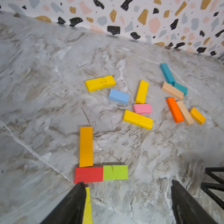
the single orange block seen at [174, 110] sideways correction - right 0.160 m
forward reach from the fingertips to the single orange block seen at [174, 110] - 0.334 m
